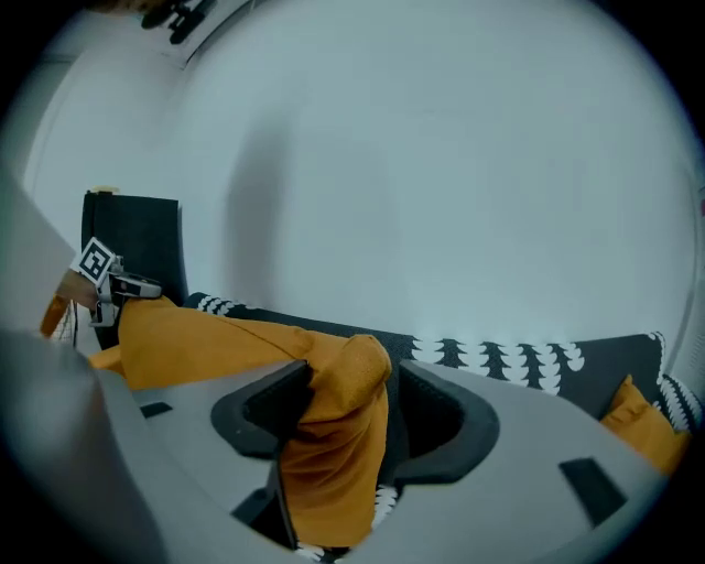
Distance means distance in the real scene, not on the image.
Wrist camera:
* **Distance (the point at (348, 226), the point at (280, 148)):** 24 cm
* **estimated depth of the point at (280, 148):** 29 cm
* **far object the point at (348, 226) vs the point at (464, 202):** the point at (348, 226)
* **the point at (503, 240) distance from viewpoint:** 19 cm
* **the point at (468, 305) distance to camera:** 22 cm
